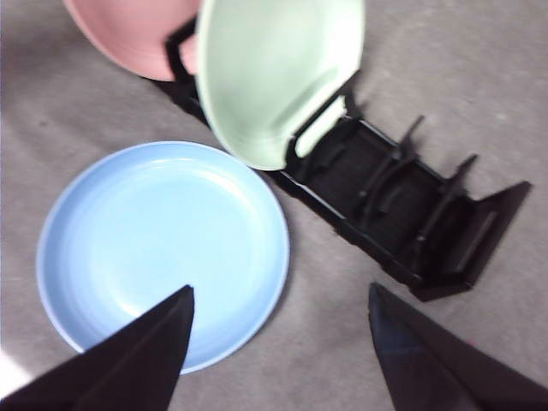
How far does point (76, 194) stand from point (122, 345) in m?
0.291

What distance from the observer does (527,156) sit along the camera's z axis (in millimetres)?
446

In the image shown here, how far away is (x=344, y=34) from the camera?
15.04 inches

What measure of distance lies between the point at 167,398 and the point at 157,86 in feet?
1.203

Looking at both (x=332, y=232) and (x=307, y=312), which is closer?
(x=307, y=312)

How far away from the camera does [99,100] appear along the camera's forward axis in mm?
394

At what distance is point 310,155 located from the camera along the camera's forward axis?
37.0 centimetres

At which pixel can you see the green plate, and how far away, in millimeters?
(274, 72), 354 millimeters

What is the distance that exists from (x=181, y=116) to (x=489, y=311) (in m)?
0.360

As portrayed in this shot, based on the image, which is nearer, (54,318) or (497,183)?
(54,318)

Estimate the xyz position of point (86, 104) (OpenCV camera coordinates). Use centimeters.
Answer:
(-19.5, -10.0, 39.0)

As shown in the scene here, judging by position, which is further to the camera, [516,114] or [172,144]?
[516,114]

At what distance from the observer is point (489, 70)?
1.594 feet

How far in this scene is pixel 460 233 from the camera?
361mm

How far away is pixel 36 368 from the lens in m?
0.302

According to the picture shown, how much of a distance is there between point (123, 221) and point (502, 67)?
483 mm

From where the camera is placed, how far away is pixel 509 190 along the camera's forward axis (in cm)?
34.6

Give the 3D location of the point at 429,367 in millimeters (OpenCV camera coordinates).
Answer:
(31, 34, 81)
